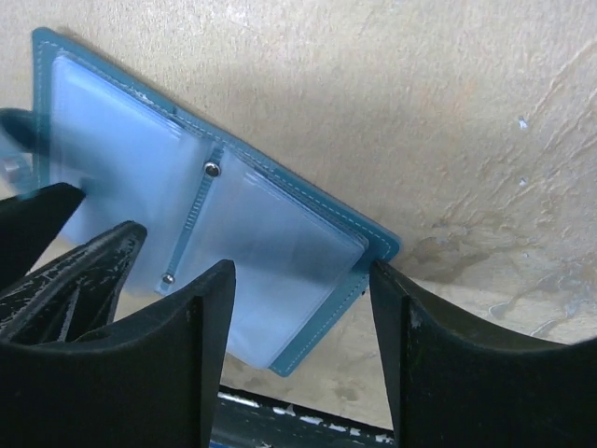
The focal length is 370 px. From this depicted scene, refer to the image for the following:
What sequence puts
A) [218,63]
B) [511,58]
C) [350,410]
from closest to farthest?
1. [511,58]
2. [218,63]
3. [350,410]

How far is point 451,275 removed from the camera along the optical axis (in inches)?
5.74

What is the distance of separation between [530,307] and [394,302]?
7.3 centimetres

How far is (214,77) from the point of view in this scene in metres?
0.130

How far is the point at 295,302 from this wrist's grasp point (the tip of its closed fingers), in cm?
2.9

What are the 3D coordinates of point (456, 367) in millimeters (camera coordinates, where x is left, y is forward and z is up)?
(-27, 65, -25)

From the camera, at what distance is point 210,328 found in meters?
0.109

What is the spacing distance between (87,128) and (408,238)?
139 mm

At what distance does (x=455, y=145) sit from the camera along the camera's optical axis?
0.121 meters

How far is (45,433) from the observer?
46 millimetres

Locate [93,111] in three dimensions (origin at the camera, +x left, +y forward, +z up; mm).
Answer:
(85, 146, 47)

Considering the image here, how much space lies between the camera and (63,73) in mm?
142

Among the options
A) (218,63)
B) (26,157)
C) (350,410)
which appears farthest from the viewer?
(350,410)

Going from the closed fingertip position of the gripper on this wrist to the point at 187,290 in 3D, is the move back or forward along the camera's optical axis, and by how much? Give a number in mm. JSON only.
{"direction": "back", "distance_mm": 42}

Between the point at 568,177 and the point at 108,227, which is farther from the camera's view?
the point at 108,227

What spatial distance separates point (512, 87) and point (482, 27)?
20 millimetres

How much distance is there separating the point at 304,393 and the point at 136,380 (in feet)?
0.548

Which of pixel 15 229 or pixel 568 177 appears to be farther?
pixel 15 229

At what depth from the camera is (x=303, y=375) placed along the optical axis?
0.203 metres

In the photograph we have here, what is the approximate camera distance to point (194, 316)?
0.095 m

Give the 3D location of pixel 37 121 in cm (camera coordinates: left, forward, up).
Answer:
(11.6, 15.7, 4.6)

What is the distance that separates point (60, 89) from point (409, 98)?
13.6 centimetres

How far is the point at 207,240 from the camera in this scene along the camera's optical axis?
6.54 inches

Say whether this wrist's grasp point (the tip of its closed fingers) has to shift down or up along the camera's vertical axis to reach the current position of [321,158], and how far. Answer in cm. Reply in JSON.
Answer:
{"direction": "up", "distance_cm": 4.2}

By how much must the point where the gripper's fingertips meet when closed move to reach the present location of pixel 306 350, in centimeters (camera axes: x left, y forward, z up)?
(-0.2, 3.8, -4.6)

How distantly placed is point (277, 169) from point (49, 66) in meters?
0.099

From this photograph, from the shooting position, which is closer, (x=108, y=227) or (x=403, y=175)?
(x=403, y=175)
